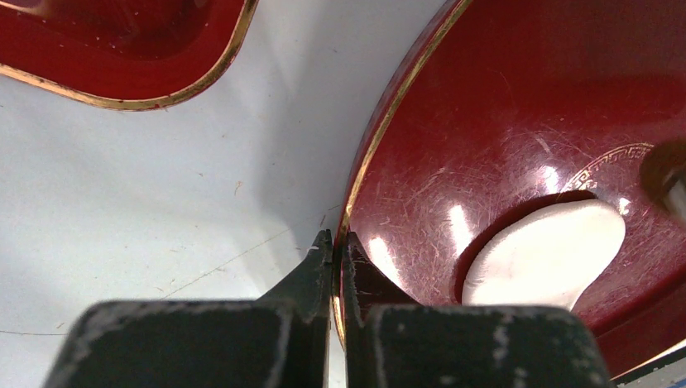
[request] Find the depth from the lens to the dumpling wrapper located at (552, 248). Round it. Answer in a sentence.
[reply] It's 18 centimeters away.
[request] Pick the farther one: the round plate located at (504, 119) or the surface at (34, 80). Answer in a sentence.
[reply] The round plate located at (504, 119) is the more distant one.
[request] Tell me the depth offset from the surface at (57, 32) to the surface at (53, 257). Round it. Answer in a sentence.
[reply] That's about 4 centimeters.
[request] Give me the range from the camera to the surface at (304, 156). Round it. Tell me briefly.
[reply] Looks like 13 centimeters.
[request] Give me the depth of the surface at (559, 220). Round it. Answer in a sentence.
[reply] I'd estimate 17 centimeters.
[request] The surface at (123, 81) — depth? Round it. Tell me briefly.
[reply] Somewhere near 9 centimeters.
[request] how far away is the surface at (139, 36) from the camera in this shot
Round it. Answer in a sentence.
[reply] It's roughly 10 centimeters from the lens.
